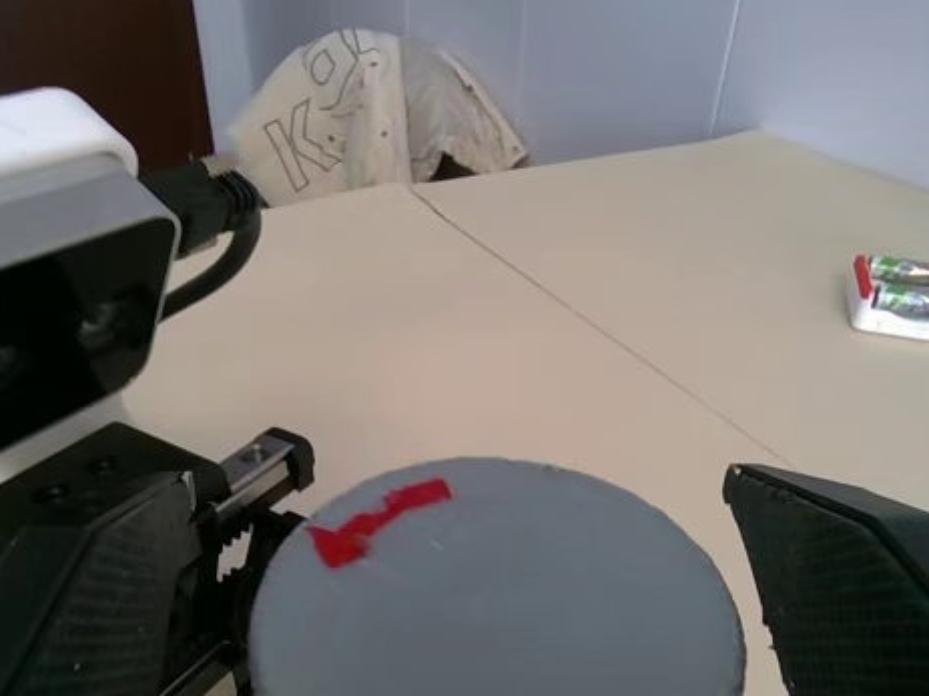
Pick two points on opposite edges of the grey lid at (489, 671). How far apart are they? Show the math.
True size ~ 4.7 cm
Edges: (253, 671), (743, 671)
Size in the image = 743 - 253 = 490 px
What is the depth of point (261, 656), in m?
0.076
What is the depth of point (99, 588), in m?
0.073
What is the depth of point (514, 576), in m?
0.075
